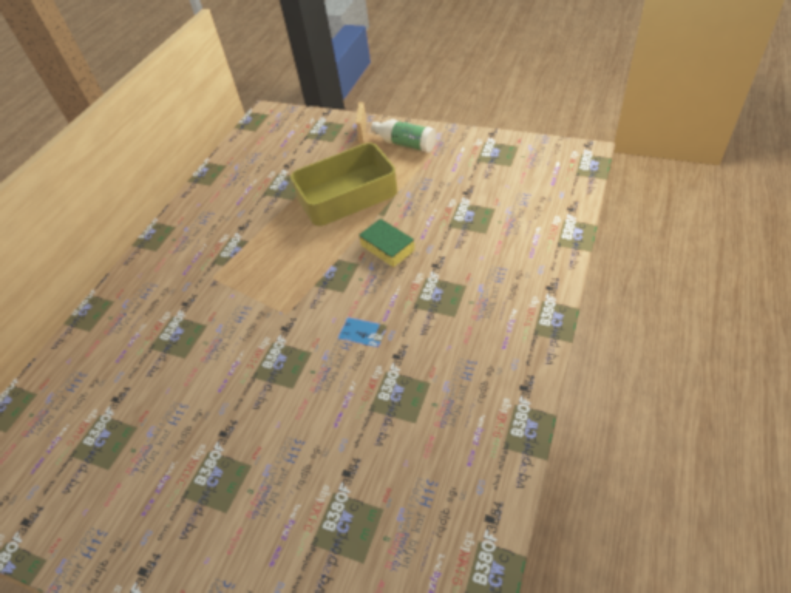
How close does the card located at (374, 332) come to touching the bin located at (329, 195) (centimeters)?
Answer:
28.4
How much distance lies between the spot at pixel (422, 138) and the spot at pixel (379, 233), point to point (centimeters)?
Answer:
33.2
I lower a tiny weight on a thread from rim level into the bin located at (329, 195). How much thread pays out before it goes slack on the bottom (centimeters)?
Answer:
6.3
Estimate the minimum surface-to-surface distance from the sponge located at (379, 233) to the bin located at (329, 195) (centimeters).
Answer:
8.4
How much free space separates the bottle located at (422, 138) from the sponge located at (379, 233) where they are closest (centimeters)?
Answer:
27.5
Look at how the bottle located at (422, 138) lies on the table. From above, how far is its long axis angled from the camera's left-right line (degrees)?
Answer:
28
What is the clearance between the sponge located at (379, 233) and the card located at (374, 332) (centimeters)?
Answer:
15.0
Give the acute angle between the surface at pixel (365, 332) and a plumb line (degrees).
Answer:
90
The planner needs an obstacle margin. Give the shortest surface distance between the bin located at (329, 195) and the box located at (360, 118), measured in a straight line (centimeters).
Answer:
9.7
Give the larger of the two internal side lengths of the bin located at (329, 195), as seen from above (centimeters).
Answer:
21.5
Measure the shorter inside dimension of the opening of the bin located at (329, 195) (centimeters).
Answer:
13.7
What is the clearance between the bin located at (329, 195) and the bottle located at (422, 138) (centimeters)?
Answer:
7.5
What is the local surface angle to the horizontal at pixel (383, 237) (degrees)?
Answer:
0
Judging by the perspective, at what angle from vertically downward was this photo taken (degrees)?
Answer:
40
